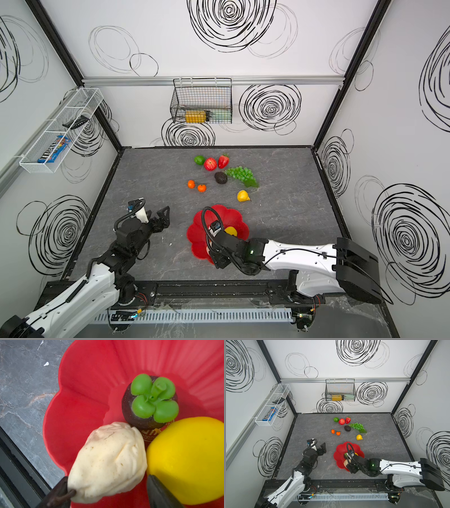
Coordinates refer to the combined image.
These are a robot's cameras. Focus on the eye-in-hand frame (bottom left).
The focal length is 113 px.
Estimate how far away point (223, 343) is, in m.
0.12
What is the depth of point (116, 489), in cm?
8.8
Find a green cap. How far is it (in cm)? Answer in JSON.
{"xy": [150, 404], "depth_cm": 10.3}
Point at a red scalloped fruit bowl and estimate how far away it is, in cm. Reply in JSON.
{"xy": [178, 351], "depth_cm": 15.0}
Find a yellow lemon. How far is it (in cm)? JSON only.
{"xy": [196, 459], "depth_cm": 9.1}
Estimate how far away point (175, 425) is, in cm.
11.1
